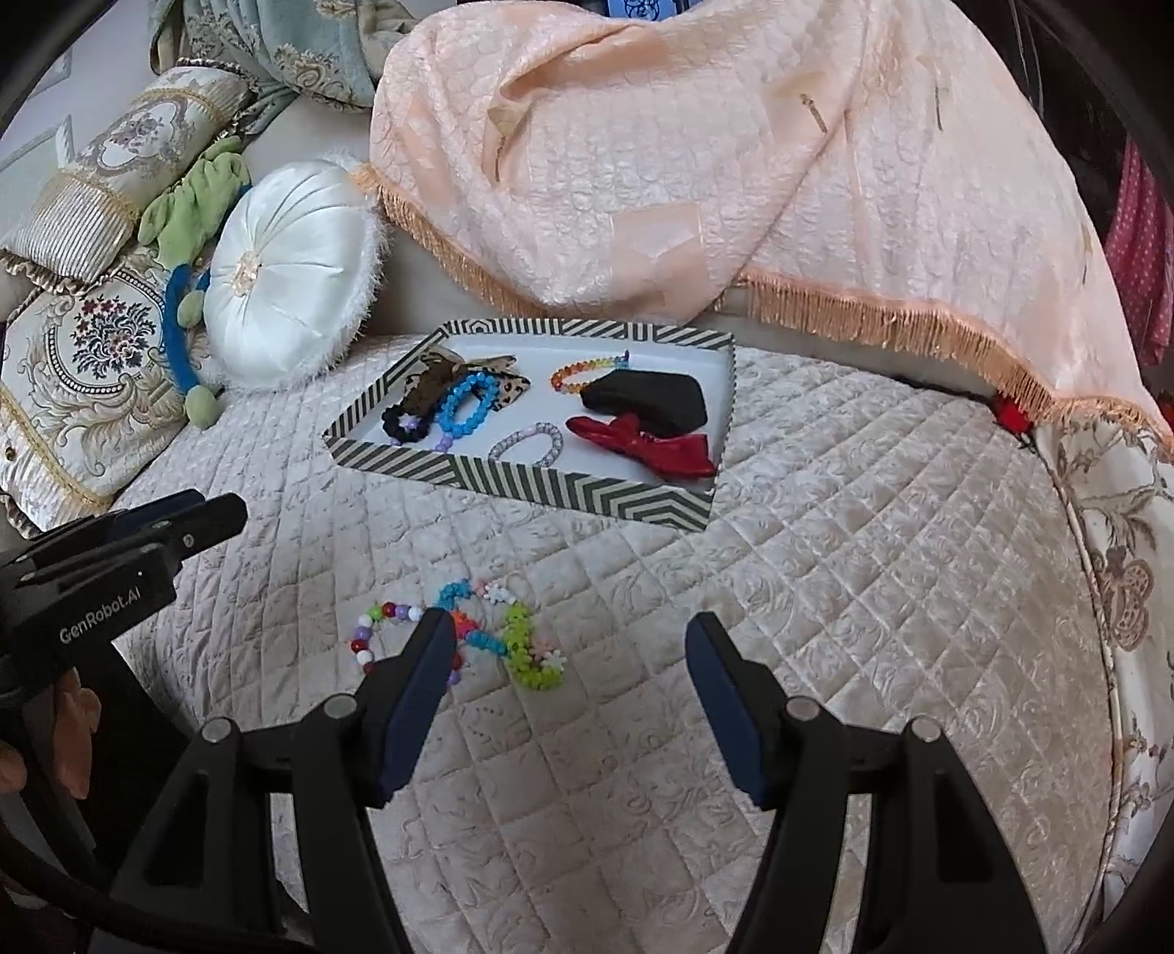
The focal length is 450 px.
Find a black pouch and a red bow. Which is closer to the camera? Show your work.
Black pouch: at (666, 402), depth ≈ 32.3 cm
Red bow: at (670, 459), depth ≈ 29.3 cm
Compare the depths: 29.3 < 32.3
Answer: red bow
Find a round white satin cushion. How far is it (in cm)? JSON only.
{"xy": [295, 263], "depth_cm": 45.1}
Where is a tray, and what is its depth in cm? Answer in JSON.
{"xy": [588, 478], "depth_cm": 27.8}
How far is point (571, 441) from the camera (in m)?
0.356
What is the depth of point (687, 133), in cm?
34.5
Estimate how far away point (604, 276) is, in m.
0.423
